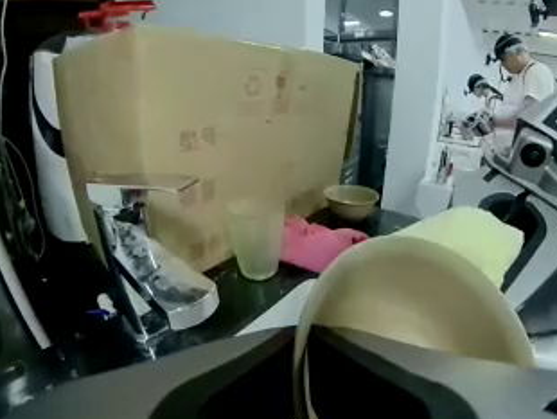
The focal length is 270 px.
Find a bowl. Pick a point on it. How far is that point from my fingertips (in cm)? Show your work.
Where the fingertips would meet: pixel (327, 309), depth ≈ 11.0 cm
Bowl: pixel (351, 205), depth ≈ 52.1 cm
Forward = object depth − fingertip depth = 52.1 − 11.0 = 41.1 cm
Right of the fingertips ≈ 7.5 cm
Down from the fingertips ≈ -1.2 cm
Straight-line distance = √(forward² + right² + down²) = √(41.1² + 7.5² + (-1.2)²) = 41.8 cm
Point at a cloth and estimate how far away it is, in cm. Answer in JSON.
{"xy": [311, 247], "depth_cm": 38.4}
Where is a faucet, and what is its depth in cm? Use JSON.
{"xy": [162, 295], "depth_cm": 16.2}
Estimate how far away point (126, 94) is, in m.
0.256
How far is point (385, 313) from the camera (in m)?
0.137
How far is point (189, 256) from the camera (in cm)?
36.7
